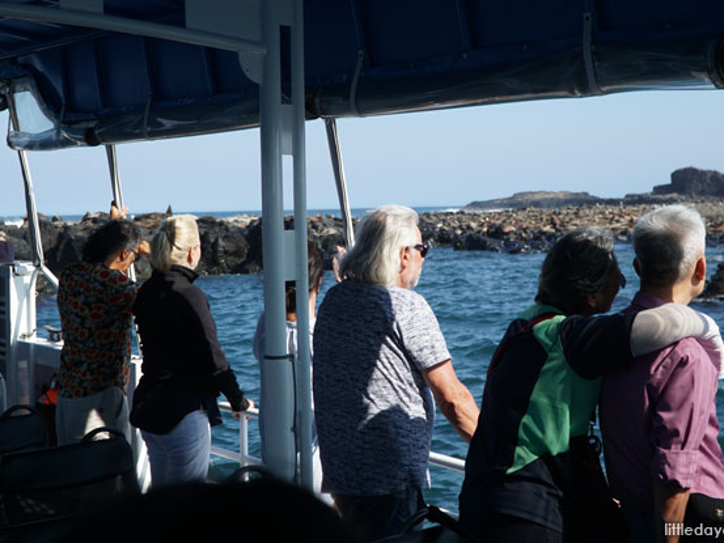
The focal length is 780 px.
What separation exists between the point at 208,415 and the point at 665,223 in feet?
6.22

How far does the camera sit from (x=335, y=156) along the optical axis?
14.2 ft

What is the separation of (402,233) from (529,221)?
50.6 m

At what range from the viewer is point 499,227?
4828 cm

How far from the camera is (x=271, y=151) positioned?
2745 millimetres

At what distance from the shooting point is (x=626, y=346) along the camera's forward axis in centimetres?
168

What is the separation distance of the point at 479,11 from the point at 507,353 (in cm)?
221

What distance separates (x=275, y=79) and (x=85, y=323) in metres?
1.35

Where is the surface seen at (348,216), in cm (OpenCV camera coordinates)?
(-7, -31, 435)

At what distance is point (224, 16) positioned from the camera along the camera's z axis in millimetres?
2671

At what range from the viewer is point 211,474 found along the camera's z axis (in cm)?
49

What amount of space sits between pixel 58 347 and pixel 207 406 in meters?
2.46

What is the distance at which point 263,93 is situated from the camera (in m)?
2.75

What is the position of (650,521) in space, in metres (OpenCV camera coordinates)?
(0.65, 0.56, 1.76)

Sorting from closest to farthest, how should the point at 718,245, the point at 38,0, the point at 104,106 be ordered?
1. the point at 38,0
2. the point at 104,106
3. the point at 718,245

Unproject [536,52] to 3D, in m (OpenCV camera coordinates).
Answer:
(0.73, -0.92, 3.27)

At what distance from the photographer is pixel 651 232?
5.89 ft

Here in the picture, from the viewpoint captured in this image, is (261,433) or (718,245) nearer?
(261,433)

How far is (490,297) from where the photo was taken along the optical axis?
30729 mm

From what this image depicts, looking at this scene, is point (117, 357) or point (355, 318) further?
point (117, 357)

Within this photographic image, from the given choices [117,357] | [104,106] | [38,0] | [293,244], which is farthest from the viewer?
[104,106]

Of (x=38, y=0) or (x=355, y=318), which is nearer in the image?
(x=355, y=318)

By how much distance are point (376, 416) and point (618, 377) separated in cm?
69
